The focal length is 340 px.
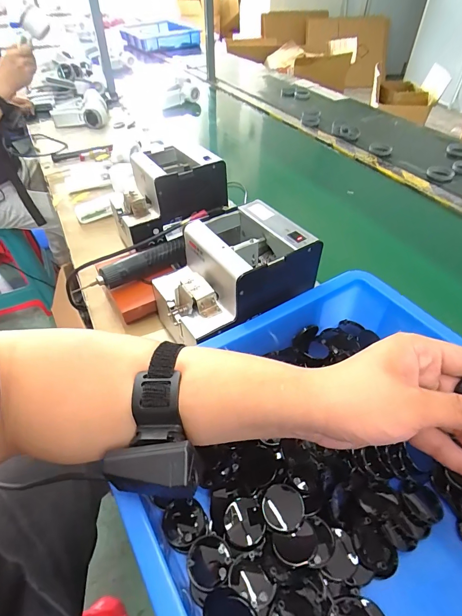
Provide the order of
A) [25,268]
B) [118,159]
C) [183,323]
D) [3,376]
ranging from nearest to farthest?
[3,376]
[183,323]
[118,159]
[25,268]

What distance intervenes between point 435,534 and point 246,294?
0.286m

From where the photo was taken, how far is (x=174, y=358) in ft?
0.911

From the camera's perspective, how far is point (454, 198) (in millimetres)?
778

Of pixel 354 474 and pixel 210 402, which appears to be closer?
pixel 210 402

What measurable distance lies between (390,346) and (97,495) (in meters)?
0.568

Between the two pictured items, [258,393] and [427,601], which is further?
[427,601]

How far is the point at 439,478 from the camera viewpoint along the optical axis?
342 millimetres

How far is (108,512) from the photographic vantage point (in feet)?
3.290

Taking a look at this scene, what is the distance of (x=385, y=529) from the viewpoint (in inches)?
12.16

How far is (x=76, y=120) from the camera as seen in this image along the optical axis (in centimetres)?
107.5

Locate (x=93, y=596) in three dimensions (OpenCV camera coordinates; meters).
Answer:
(-0.348, 0.730, 0.872)

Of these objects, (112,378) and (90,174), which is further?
(90,174)

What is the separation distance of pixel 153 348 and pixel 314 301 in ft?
0.736

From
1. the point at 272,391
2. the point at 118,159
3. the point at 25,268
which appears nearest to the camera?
the point at 272,391

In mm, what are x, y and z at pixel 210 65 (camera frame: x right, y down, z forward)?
(-80, -943, 1336)

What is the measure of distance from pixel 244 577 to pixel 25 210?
1263mm

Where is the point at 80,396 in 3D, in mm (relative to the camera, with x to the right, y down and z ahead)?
(-117, 69, 269)

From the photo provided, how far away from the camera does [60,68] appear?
1229 millimetres

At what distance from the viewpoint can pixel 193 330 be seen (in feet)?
1.393

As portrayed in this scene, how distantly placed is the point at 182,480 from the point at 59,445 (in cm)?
11.0

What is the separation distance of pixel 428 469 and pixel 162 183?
50.5 cm

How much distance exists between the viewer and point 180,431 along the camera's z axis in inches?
10.33
